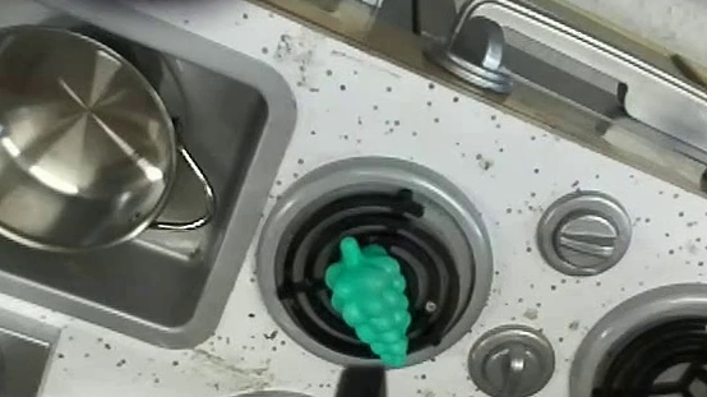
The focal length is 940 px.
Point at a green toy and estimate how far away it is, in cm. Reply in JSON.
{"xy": [365, 284], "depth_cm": 48.9}
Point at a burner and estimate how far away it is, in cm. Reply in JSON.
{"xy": [678, 386], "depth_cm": 57.2}
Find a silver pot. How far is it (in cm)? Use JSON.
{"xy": [49, 128], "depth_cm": 55.3}
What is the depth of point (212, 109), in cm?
56.1
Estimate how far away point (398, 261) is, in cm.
52.1
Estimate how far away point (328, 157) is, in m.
0.511
